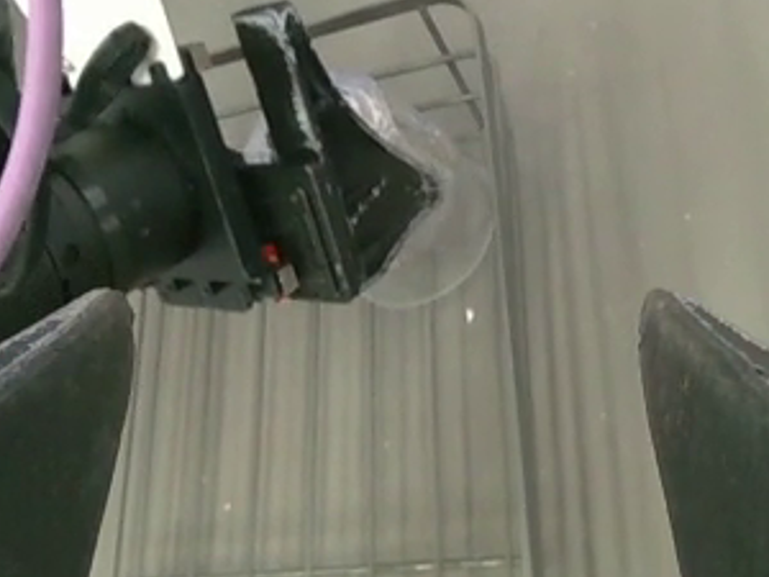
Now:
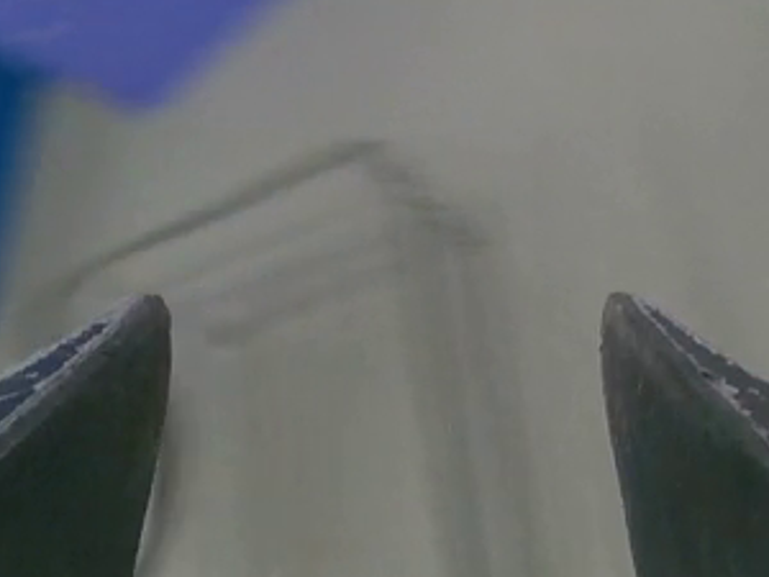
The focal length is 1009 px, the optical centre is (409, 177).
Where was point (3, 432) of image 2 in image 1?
on the gripper
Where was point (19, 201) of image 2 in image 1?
out of view
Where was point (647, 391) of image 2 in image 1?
on the gripper
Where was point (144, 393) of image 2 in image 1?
on the gripper
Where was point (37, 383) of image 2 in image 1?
on the gripper
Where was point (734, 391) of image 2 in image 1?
on the gripper
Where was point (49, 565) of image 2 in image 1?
on the gripper
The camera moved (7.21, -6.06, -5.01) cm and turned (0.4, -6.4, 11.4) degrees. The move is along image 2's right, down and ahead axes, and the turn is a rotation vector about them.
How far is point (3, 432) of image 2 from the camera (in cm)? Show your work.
In image 1: it moves with the camera, so can't triangulate
Depth ~ 9.1 cm
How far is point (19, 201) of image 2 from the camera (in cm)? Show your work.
In image 1: out of view, so can't triangulate
Depth ~ 80.7 cm
